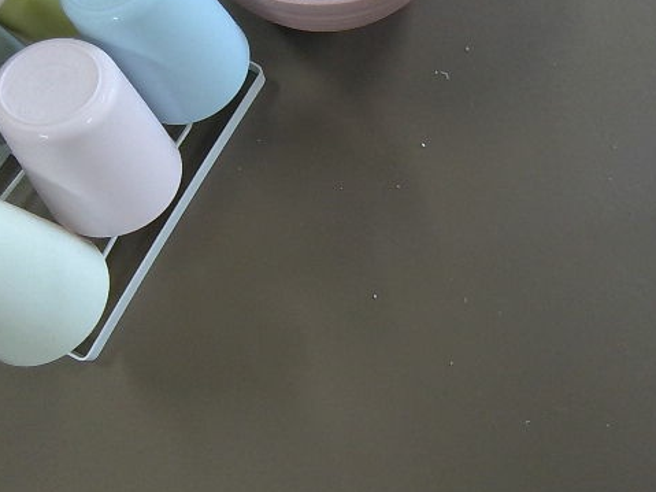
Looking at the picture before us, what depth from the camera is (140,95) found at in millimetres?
335

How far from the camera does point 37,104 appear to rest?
0.932ft

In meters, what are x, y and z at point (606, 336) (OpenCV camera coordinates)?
(0.182, 0.059, 0.408)

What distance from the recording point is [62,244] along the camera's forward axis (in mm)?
318

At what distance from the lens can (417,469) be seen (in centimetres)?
40.0

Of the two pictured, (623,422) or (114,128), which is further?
(623,422)

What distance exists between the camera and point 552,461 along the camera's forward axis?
39.6cm

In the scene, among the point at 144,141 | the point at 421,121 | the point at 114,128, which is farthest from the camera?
the point at 421,121

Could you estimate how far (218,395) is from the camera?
1.359ft

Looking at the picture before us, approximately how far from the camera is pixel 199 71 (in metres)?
0.329

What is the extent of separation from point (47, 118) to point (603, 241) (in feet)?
1.115

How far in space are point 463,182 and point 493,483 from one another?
196mm

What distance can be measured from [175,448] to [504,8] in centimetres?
37.7

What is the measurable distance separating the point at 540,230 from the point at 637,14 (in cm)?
18.0

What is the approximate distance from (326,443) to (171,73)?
0.239 meters

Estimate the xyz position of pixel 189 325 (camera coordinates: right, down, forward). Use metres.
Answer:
(-0.090, 0.052, 0.423)

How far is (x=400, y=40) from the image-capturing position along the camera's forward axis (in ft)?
1.486

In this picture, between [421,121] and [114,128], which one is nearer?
[114,128]

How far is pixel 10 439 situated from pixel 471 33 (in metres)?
0.411

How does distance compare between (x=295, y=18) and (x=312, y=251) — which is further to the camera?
(x=312, y=251)

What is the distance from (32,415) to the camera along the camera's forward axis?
16.45 inches

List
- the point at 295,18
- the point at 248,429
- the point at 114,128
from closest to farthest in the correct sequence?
the point at 114,128 < the point at 295,18 < the point at 248,429

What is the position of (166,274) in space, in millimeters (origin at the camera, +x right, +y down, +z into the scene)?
(-107, 19, 430)
